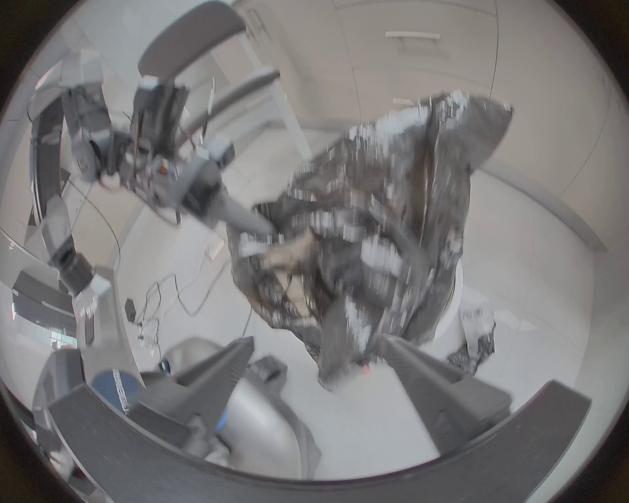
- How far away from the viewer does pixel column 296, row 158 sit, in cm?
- ~79.2 cm
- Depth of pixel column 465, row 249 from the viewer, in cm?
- ~39.5 cm
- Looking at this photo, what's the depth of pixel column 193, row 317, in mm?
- ~619 mm
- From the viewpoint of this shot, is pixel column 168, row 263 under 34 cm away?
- no
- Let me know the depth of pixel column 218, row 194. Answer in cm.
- ~14.2 cm
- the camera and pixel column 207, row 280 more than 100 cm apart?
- no
